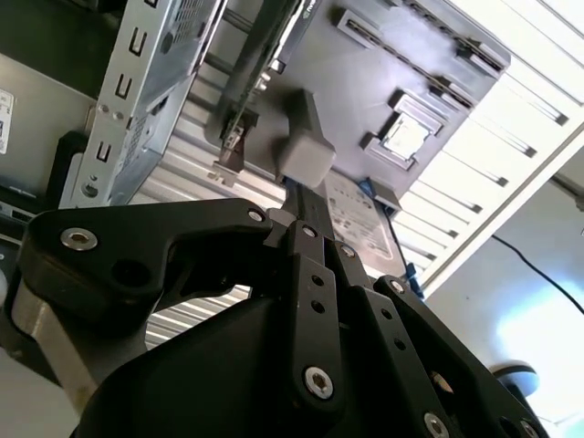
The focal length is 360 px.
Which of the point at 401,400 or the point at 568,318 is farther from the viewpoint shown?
the point at 568,318

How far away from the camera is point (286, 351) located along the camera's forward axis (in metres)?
0.066

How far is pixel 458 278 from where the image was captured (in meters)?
1.560

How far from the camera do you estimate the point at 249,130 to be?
31.6 cm

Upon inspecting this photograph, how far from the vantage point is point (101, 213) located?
8.0cm

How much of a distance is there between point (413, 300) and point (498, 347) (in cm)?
208.9

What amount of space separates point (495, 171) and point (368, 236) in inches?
7.61

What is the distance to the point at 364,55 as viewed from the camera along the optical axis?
1.035ft

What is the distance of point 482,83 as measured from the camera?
0.330m

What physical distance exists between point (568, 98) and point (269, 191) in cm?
30.9

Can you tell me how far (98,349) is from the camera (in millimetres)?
64

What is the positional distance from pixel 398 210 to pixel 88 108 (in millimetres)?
278

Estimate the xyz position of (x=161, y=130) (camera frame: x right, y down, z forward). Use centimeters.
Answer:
(-12.5, -8.4, 34.6)

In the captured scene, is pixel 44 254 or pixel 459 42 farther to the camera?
pixel 459 42

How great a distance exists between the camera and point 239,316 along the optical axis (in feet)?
0.258

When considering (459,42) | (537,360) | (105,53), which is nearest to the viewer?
(105,53)

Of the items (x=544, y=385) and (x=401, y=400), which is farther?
(x=544, y=385)

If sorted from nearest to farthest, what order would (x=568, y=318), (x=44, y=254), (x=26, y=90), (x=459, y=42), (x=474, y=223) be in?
1. (x=44, y=254)
2. (x=26, y=90)
3. (x=459, y=42)
4. (x=474, y=223)
5. (x=568, y=318)

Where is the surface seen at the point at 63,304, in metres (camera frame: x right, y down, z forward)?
(-0.042, 0.016, 0.066)

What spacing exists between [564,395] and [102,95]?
9.131ft

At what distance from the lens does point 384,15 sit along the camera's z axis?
0.298m

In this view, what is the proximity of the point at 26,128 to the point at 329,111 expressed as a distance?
24.0cm

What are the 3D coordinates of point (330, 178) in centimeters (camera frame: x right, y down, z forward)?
(3.8, -3.9, 34.9)
